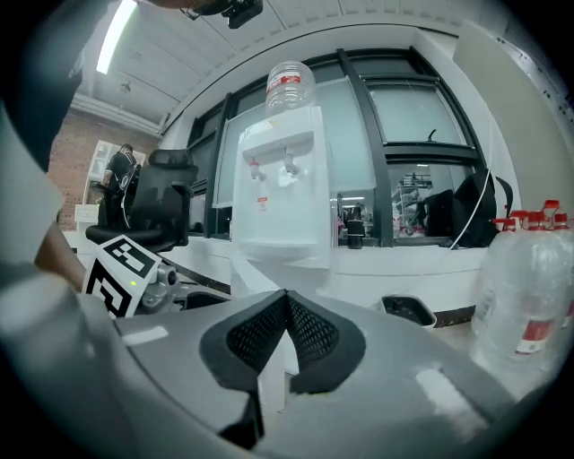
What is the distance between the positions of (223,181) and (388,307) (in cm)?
174.8

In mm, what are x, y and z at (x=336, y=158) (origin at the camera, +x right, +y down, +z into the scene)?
(378, -501, 943)

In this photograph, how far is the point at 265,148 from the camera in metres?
0.38

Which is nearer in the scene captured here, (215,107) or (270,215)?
(270,215)

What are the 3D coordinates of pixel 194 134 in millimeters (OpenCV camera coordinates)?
(-1661, -1609, 1881)

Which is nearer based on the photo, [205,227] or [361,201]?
[361,201]

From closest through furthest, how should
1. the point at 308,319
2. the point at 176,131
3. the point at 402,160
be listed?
the point at 308,319
the point at 402,160
the point at 176,131

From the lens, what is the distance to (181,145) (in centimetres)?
174.5

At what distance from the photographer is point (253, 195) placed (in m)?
0.41

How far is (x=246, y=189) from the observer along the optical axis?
1.350 ft

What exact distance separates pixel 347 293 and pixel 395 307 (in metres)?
0.22

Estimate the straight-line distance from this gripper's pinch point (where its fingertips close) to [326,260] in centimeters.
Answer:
20.1

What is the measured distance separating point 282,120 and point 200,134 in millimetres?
2597

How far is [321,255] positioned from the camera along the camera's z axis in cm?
28.7

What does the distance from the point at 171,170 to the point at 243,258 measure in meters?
1.09

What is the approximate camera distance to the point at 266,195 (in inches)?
15.35

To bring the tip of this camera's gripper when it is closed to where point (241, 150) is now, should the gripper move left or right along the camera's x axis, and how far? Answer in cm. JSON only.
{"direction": "left", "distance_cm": 14.4}

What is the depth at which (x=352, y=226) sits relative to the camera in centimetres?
76.2

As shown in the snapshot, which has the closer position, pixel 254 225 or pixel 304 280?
pixel 304 280

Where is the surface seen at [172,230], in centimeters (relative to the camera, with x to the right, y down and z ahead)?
(-60.2, 3.7, 59.0)

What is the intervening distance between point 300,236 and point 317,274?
0.11 m

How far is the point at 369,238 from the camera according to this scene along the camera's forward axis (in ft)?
2.71

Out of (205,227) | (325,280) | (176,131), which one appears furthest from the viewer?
(176,131)

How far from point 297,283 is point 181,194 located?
75.5 cm

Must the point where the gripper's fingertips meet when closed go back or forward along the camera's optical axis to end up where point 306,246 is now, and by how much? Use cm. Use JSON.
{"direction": "forward", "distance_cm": 18.5}

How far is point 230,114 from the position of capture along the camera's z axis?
5.038ft

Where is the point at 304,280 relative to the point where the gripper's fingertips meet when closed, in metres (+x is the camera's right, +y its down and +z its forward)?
(0.053, 0.095, 0.234)
